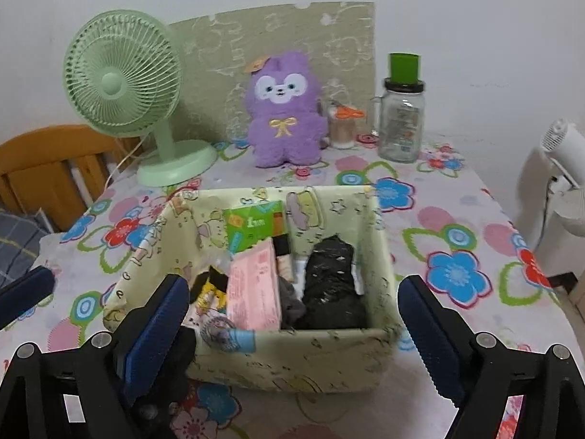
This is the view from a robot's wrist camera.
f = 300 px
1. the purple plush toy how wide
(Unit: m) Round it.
0.12
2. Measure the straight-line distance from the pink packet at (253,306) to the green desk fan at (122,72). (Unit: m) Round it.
0.38
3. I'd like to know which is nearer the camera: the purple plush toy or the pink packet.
pink packet
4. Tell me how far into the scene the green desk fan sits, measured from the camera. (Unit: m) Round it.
0.35
